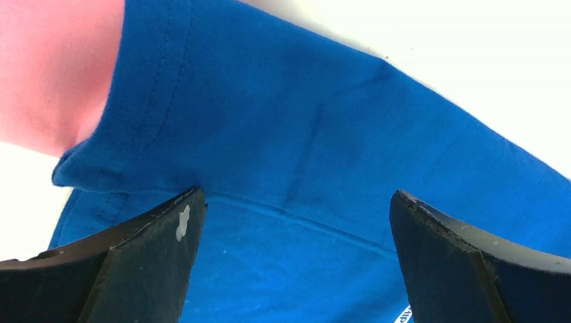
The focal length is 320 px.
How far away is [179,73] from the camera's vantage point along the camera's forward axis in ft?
0.395

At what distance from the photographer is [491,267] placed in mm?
70

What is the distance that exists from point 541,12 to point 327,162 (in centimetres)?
14.2

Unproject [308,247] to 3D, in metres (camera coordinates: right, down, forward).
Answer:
(0.014, 0.052, 0.194)

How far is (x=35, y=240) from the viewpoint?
16.0 centimetres

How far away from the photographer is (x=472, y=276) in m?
0.077

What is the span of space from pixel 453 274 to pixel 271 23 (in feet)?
0.361

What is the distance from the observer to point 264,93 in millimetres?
142

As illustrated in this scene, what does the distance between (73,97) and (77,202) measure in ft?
0.189

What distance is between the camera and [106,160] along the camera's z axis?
0.132 metres

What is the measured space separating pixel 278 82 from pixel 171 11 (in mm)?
52

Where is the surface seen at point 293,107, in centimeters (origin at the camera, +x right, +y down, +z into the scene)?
(0.4, -2.6, 15.3)

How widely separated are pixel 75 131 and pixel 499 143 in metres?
0.225

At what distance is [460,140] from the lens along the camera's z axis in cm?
18.5

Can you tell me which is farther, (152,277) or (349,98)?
(349,98)

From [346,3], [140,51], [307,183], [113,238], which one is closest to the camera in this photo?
[113,238]

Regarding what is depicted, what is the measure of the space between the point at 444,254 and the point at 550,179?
18.0 centimetres

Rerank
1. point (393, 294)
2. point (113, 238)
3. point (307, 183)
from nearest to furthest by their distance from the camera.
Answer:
point (113, 238), point (307, 183), point (393, 294)

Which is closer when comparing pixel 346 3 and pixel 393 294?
pixel 346 3

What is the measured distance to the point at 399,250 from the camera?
0.445ft

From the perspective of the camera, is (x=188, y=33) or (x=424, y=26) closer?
(x=188, y=33)

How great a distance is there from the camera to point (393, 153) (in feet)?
0.591

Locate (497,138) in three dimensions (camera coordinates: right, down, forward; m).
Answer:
(0.130, -0.014, 0.190)
